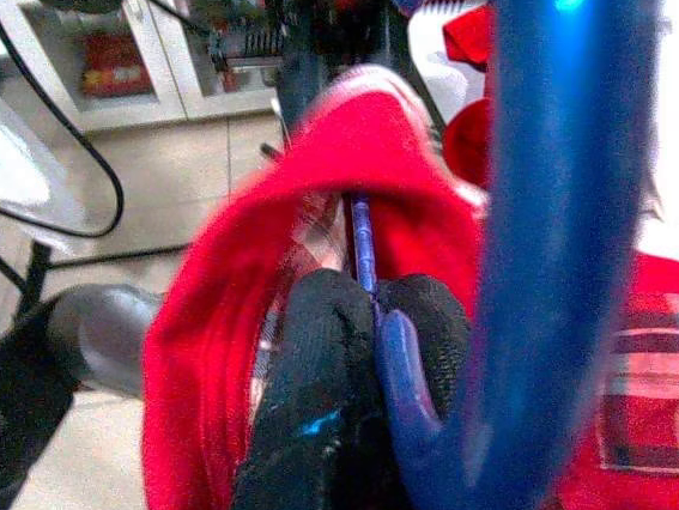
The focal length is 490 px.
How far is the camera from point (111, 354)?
384mm

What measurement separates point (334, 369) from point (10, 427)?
0.363 metres

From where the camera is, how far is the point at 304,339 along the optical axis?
0.218 feet

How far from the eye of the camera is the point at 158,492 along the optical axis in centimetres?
10.4

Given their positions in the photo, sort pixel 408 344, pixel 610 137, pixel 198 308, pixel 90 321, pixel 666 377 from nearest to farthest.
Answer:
pixel 610 137 → pixel 408 344 → pixel 198 308 → pixel 666 377 → pixel 90 321

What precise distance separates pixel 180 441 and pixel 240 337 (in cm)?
2.8

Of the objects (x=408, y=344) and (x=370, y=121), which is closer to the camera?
(x=408, y=344)

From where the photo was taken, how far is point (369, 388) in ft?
0.201

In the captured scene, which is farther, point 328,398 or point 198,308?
point 198,308

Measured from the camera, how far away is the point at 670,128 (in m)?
0.318

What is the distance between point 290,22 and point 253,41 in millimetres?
28

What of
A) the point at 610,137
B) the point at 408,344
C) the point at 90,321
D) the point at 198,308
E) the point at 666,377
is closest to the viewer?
the point at 610,137

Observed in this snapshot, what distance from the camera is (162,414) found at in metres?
0.111

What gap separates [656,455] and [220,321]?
215 millimetres

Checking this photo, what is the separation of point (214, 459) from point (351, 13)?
143 millimetres

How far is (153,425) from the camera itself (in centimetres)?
10.8

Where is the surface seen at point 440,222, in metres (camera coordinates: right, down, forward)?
(0.025, -0.008, 0.119)

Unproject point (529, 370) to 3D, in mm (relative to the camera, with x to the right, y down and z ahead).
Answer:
(19, 12, 48)

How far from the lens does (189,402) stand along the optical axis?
11.8cm

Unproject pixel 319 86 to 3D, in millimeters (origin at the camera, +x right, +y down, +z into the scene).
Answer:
(-7, -56, 163)

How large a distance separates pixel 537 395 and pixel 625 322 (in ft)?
0.759

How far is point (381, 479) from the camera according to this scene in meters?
0.058

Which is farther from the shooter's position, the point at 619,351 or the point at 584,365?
the point at 619,351
